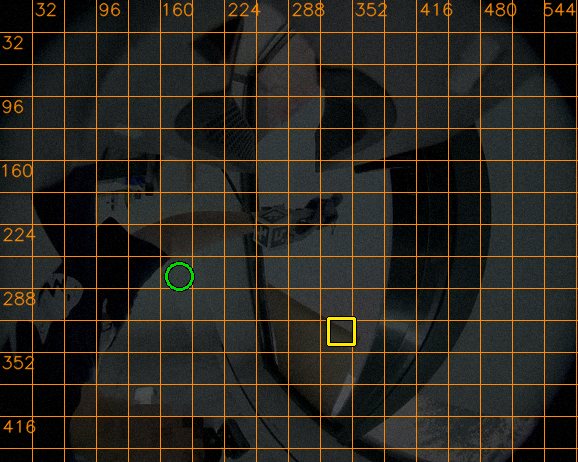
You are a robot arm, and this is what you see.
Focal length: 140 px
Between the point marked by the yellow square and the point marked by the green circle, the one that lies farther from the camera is the point marked by the green circle.
